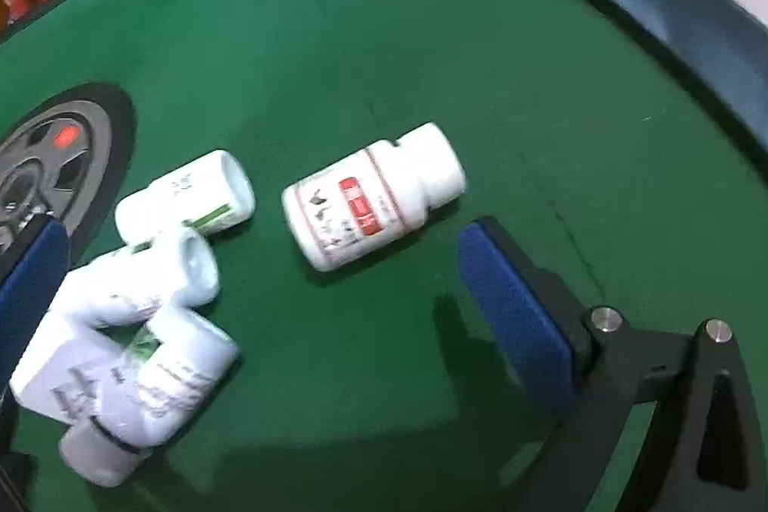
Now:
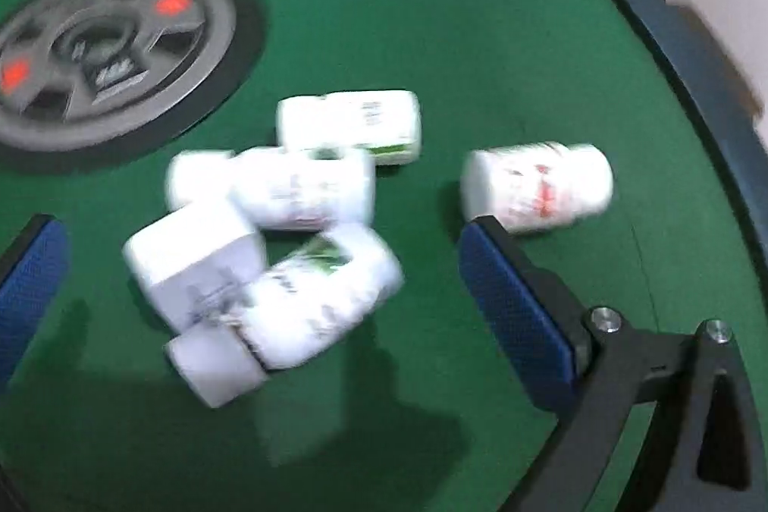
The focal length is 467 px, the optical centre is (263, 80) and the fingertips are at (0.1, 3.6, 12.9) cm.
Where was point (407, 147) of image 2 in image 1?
[232, 205]
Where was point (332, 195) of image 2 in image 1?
[155, 281]
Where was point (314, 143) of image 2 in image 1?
[142, 236]
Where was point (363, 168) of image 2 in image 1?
[172, 248]
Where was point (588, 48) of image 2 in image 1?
out of view
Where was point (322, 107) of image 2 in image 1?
[146, 198]
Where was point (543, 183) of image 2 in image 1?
[352, 201]
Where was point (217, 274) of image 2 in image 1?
[72, 377]
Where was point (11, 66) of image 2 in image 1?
out of view
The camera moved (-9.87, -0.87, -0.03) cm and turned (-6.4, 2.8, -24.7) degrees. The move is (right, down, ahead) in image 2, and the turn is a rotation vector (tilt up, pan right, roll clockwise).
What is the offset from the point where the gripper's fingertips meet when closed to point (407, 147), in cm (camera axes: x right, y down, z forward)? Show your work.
Match in image 1: (232, 205)
Lens distortion: small
With the camera's turn undone = (232, 205) rotated by (6.4, -2.8, 24.7) degrees = (173, 124)
Parallax in x = 173 − 407 = -234 px
Pixels from centre = 173 − 263 = -90 px
Depth = (focal length × move right − pixels from centre × move ahead) / parallax = (467 × (-9.87) − (-90) × (-0.03)) / (-234) = (-4609.29 − 2.7) / (-234) = -4611.99 / (-234) = 19.7 cm
Right of the camera ≈ 6.3 cm
Down from the camera ≈ 3.0 cm
Offset = (right, down, depth) − fingertips = (6.3, 3.0, 19.7) − (0.1, 3.6, 12.9) = (6.2, -0.6, 6.8) cm
Between the fingers? no
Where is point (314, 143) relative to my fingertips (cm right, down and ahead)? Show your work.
Match in image 1: (142, 236)
Lens distortion: small
With the camera's turn undone = (142, 236) rotated by (6.4, -2.8, 24.7) degrees = (78, 115)
Parallax in x = 78 − 314 = -236 px
Pixels from centre = 78 − 263 = -185 px
Depth = (focal length × move right − pixels from centre × move ahead) / parallax = (467 × (-9.87) − (-185) × (-0.03)) / (-236) = (-4609.29 − 5.55) / (-236) = -4614.84 / (-236) = 19.6 cm
Right of the camera = (x − centre x) × depth / focal length = (314 − 263) × 19.6 / 467 = 2.1 cm
Down from the camera = (y − centre y) × depth / focal length = (143 − 80) × 19.6 / 467 = 2.6 cm
Offset = (right, down, depth) − fingertips = (2.1, 2.6, 19.6) − (0.1, 3.6, 12.9) = (2.0, -1.0, 6.7) cm
Between the fingers? no
